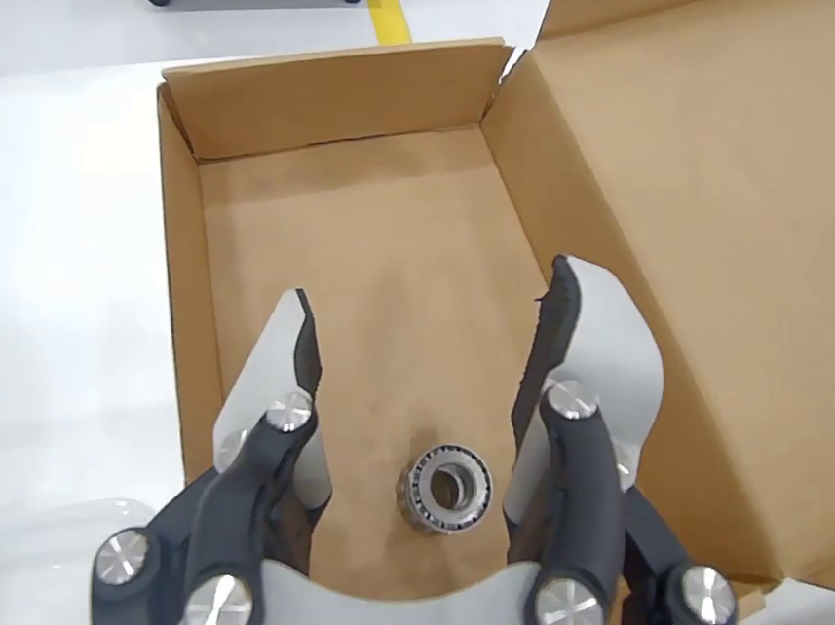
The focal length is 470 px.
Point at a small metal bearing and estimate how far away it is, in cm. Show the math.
Location: (443, 490)
Opposite edges: (445, 445), (445, 534)
Size in the image = 534 − 445 = 89 px
Physical size ≈ 3.7 cm
Distance = focal length × physical size / size in the image = 470 × 3.7 / 89 = 19.5 cm
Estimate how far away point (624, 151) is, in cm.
24.6
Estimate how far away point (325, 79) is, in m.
0.27
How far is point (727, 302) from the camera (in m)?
0.21
